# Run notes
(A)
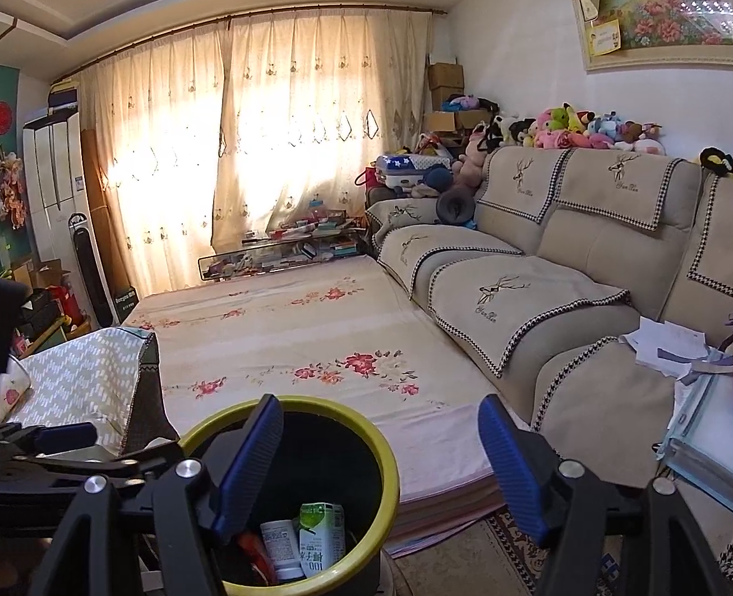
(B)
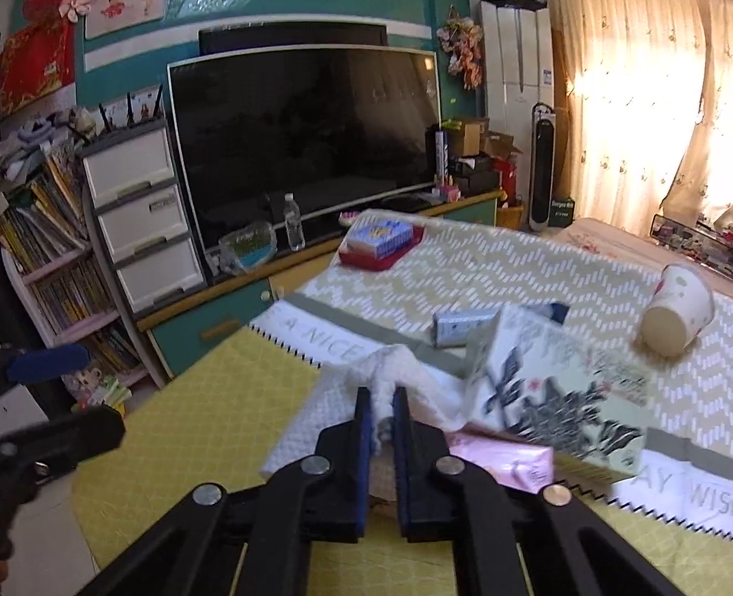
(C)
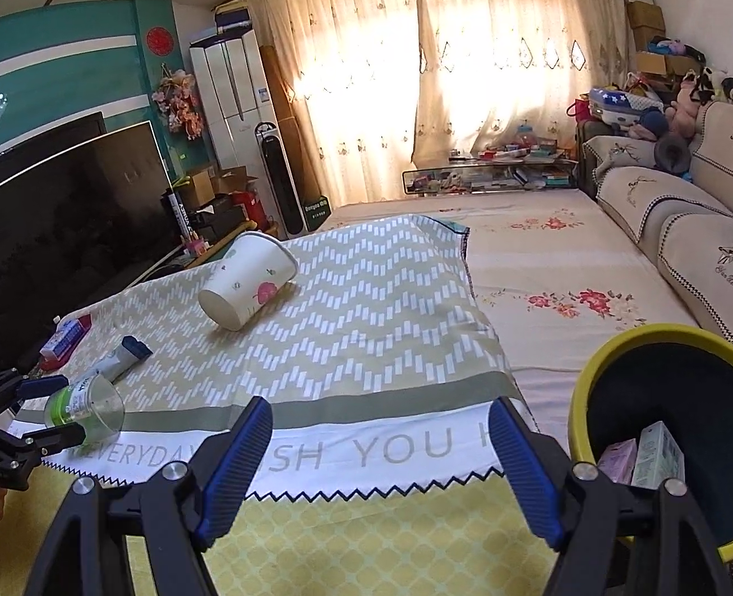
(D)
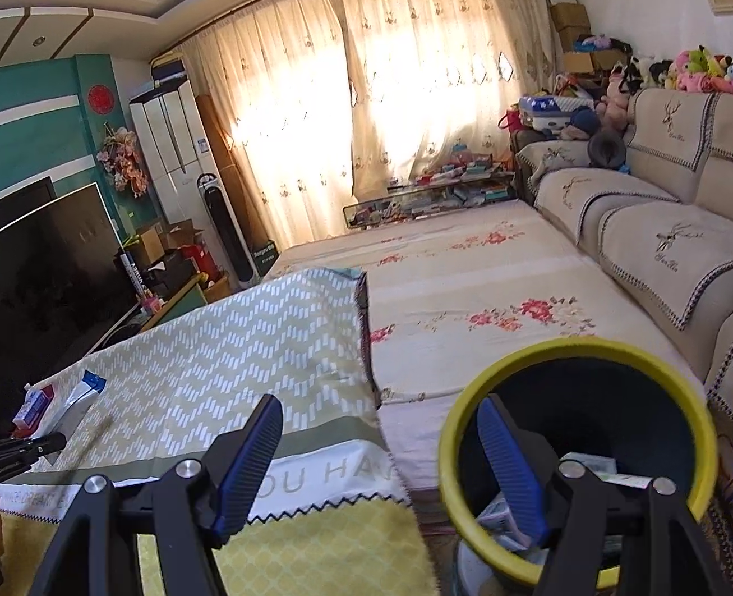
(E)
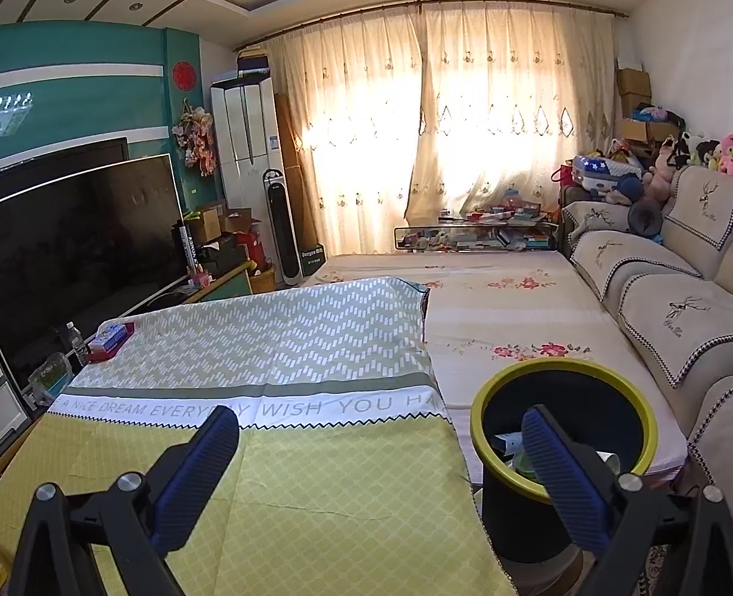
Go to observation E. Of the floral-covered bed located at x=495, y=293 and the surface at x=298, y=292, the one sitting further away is the floral-covered bed located at x=495, y=293.
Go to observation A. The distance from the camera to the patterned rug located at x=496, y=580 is 58.8 cm.
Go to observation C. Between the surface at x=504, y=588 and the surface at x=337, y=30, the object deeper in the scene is the surface at x=337, y=30.
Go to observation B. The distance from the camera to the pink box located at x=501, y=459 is 14.2 cm.
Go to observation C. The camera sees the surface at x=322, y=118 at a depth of 254.7 cm.
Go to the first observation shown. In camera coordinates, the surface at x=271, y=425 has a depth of 10.6 cm.
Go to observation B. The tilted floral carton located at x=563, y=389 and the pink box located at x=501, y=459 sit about 5.4 cm from each other.
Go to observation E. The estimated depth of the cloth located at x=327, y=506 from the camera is 23.4 cm.
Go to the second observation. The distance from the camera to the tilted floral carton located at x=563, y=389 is 16.1 cm.
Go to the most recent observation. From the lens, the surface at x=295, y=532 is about 21.2 cm away.
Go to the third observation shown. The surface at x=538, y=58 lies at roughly 187.2 cm from the camera.
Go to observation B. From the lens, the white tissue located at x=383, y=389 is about 12.1 cm away.
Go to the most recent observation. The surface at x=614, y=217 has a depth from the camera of 167.5 cm.
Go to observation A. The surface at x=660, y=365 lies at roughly 54.9 cm from the camera.
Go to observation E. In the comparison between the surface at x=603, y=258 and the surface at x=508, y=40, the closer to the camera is the surface at x=603, y=258.
